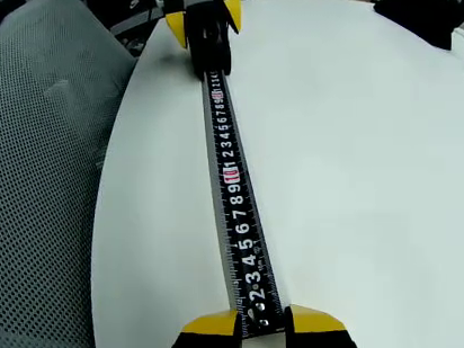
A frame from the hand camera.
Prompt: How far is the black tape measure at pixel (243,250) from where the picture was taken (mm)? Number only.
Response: 135

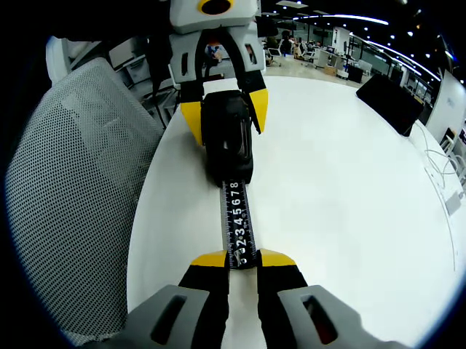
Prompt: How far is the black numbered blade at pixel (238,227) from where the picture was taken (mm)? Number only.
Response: 130

